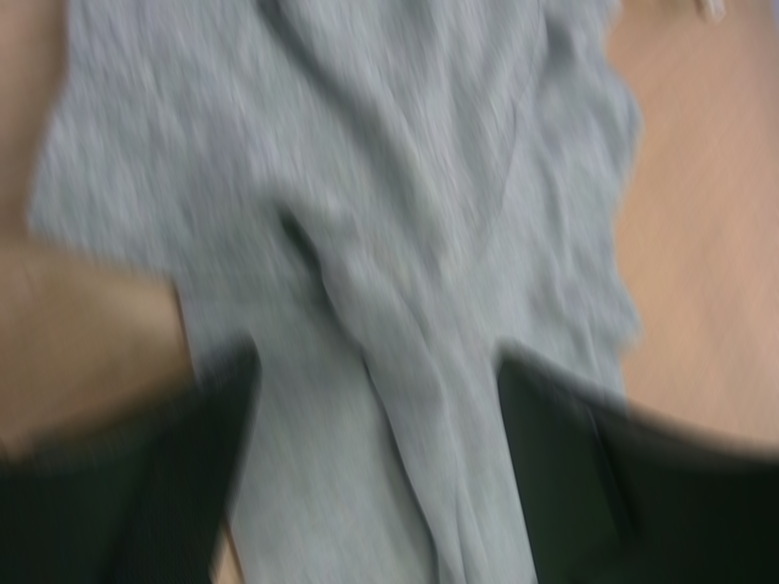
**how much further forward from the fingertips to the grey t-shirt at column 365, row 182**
roughly 6.1 cm

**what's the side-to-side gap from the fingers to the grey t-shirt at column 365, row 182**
left by 0.5 cm

